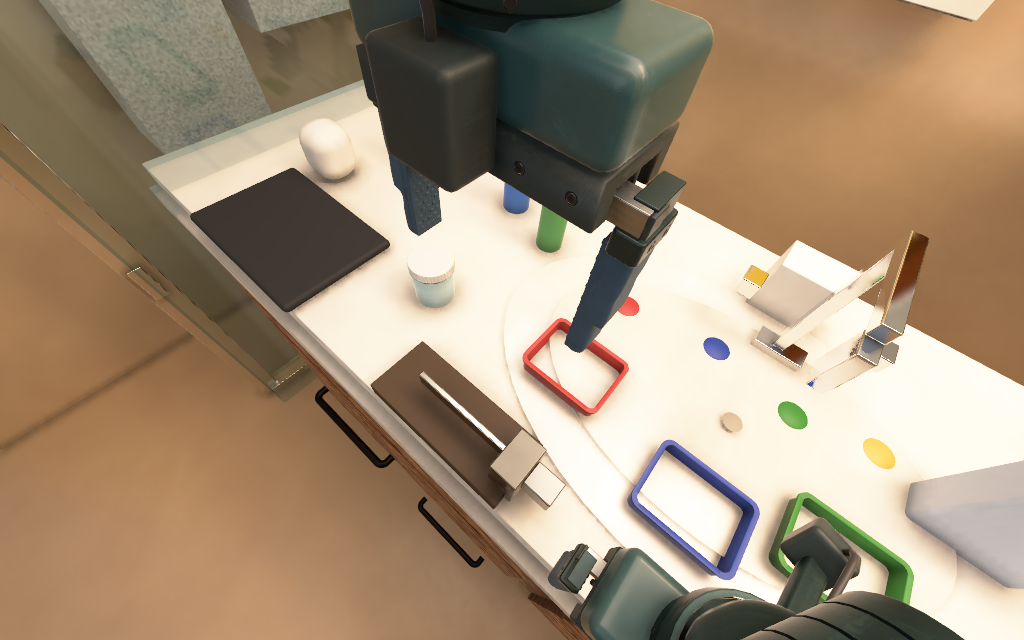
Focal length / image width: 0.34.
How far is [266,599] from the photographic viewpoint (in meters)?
1.099

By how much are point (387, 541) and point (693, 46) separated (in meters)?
1.418

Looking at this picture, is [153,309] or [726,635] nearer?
[726,635]

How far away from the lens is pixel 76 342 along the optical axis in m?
1.252

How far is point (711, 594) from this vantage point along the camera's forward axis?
0.550ft

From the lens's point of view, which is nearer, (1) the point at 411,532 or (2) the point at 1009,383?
(2) the point at 1009,383

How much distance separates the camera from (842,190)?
1.159 m

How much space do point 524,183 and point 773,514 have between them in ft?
1.948

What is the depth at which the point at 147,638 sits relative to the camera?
103.5 centimetres

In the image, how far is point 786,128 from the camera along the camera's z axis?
45.50 inches

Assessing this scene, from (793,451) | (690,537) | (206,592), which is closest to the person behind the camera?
(690,537)

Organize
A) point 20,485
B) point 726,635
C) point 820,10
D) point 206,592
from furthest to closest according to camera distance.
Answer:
1. point 20,485
2. point 206,592
3. point 820,10
4. point 726,635

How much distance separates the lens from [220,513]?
1208 mm

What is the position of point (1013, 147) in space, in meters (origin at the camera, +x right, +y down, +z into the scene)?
(1.188, -0.409, 0.896)

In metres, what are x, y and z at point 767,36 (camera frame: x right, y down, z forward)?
(0.714, -0.793, 1.057)

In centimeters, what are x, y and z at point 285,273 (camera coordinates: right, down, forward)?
(-39.0, -8.0, 65.1)

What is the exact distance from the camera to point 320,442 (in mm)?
1350

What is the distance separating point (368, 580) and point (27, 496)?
1122 mm

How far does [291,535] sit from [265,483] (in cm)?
20.0

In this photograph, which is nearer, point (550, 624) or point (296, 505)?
point (550, 624)

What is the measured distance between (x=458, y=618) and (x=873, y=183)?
1755mm

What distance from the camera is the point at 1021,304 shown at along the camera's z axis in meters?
1.053

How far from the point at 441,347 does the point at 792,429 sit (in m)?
0.553
